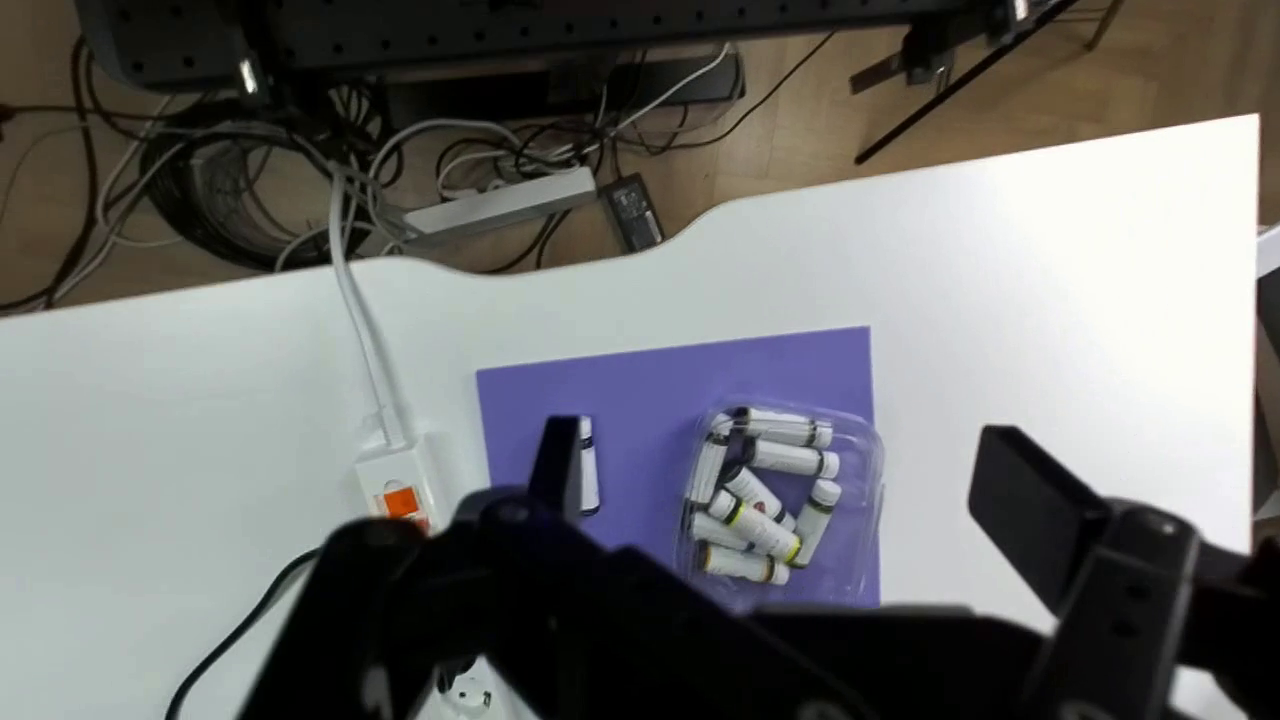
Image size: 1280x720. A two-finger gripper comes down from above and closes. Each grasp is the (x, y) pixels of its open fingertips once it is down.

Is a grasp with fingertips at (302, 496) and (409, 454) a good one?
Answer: No

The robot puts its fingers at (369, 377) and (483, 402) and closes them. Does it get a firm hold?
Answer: No

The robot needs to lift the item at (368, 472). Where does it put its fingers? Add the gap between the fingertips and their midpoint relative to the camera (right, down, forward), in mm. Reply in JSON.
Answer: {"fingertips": [[337, 467], [454, 439]], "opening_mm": 89, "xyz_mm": [-189, 68, 563]}

